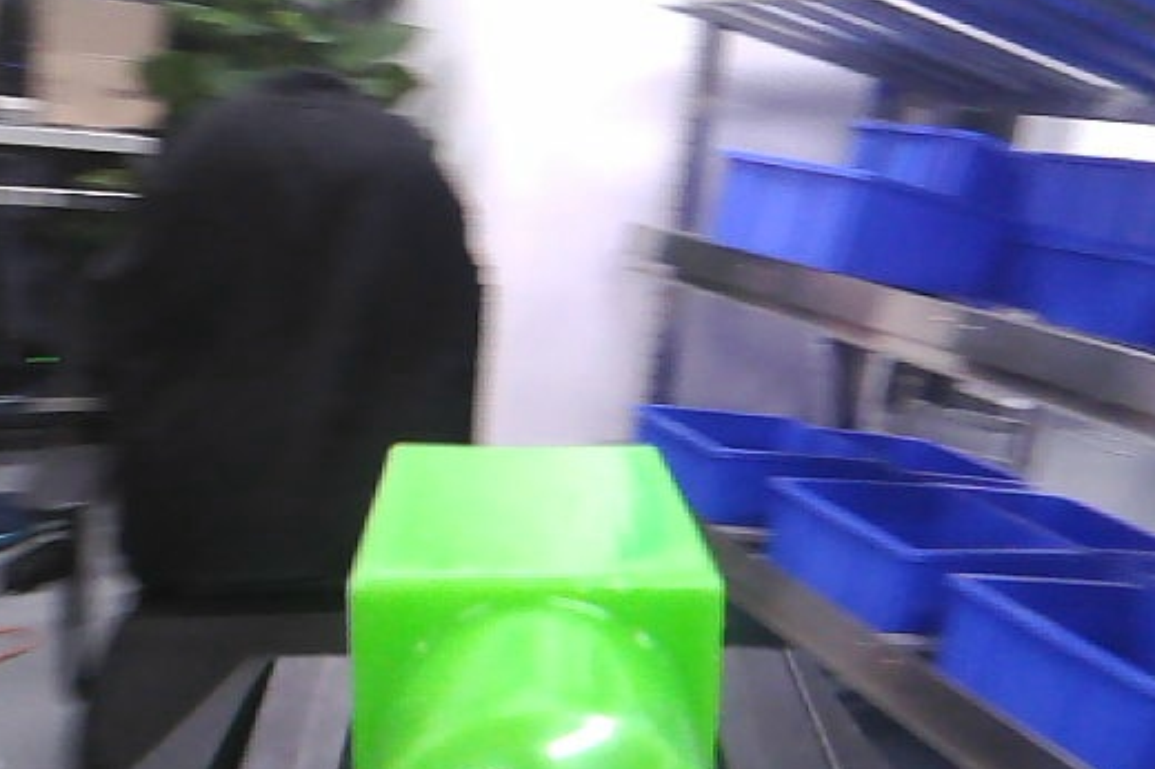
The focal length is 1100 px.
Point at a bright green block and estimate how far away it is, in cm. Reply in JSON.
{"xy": [540, 596], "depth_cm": 8.6}
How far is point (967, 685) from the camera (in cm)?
133.0
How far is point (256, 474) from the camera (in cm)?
118.6
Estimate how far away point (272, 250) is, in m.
1.422
